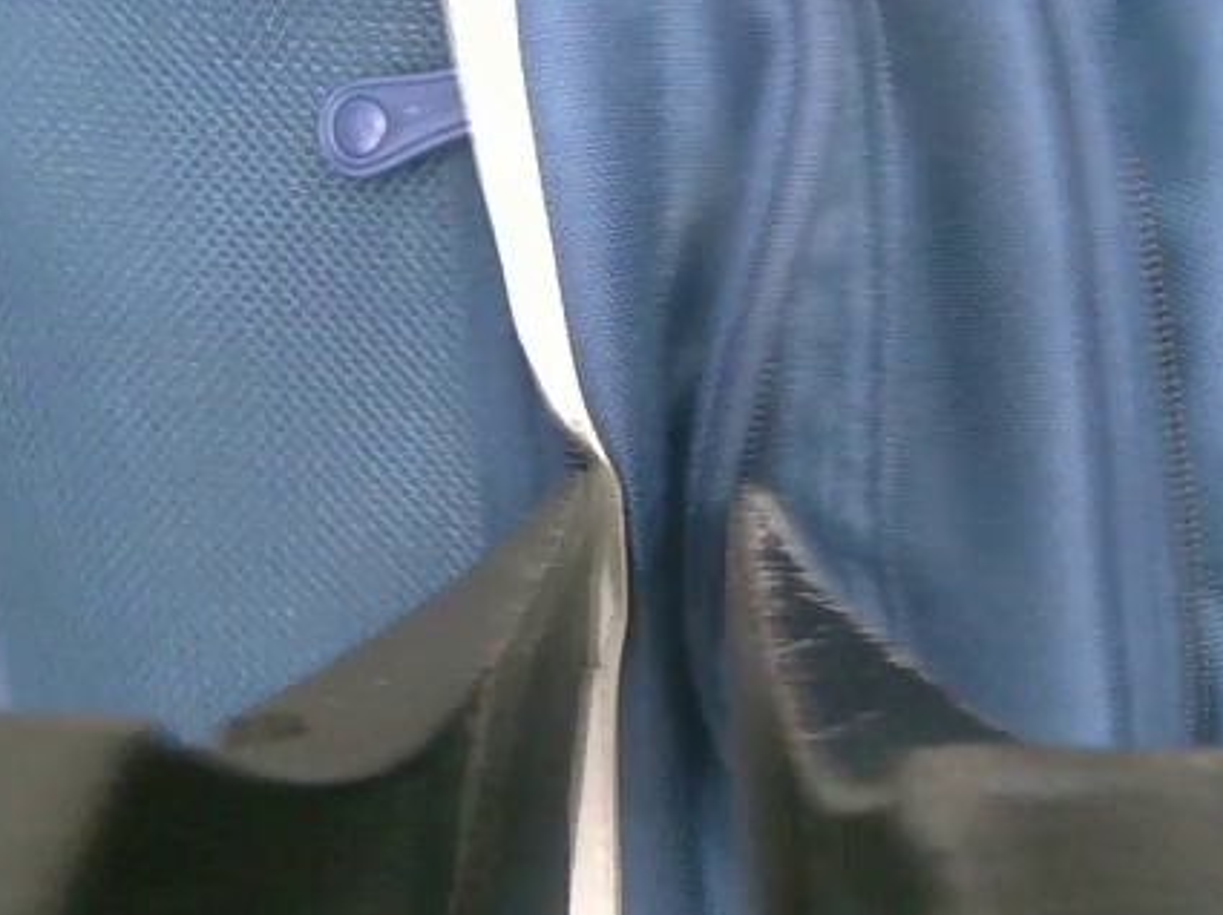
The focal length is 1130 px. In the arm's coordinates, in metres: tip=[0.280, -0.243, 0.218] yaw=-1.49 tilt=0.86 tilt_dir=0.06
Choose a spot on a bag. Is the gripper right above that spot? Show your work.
Bag: pixel (1077, 202)
Spot straight below the gripper: (658, 511)
Offset right in the image ≈ 0.053 m
Offset up in the image ≈ 0.040 m
Image right, in the arm's axes = (cos(yaw), sin(yaw)) = (cos(-1.49), sin(-1.49)) = (0.081, -0.997)
Image up, in the arm's axes = (-sin(yaw), cos(yaw)) = (0.997, 0.081)
Move = offset right × image right + offset up × image up = 0.053 × (0.081, -0.997) + 0.040 × (0.997, 0.081) = (0.044, -0.050) m
Target = tip + move = (0.280, -0.243) + (0.044, -0.050) = (0.324, -0.293) m
Length of the move = √(0.044² + (-0.050)²) = 0.067 m
Lined up (within 0.02 m)? 0.067 ≥ 0.02, so no
